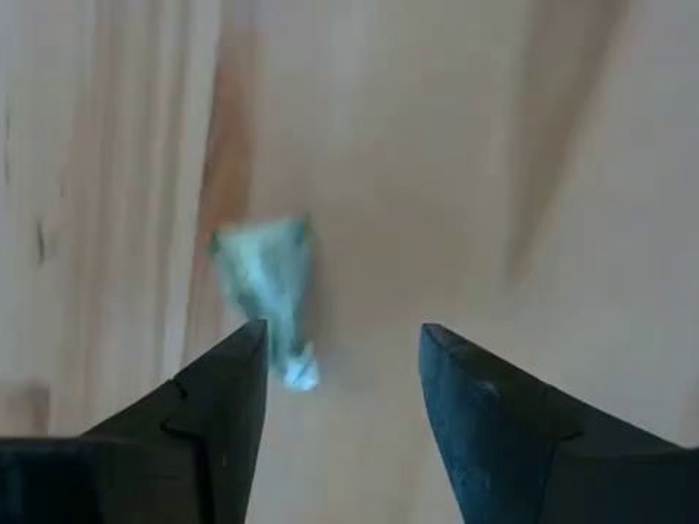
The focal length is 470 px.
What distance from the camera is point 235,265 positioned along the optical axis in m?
0.154

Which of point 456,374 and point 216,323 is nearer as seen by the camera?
point 456,374

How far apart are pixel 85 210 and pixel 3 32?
0.199 ft

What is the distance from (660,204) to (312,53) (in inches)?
4.99

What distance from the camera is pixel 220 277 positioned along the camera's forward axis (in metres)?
0.156

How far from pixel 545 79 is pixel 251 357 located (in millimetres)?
133

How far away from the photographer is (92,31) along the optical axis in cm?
14.2

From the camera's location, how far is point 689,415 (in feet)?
0.589

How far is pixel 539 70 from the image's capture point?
158mm

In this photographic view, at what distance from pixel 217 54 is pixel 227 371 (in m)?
0.112

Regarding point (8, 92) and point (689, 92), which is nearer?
point (8, 92)

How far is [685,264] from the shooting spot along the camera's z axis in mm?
171

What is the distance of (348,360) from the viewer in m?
0.165

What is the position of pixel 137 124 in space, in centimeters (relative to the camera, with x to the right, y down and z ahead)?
(-6.9, -4.5, 14.7)

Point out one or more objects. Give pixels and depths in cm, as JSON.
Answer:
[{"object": "single packet", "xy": [268, 284], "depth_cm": 15.5}]

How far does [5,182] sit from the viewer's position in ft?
0.477

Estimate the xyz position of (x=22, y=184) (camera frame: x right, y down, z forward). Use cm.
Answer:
(-10.8, -2.6, 14.6)

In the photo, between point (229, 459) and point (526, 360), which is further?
point (526, 360)
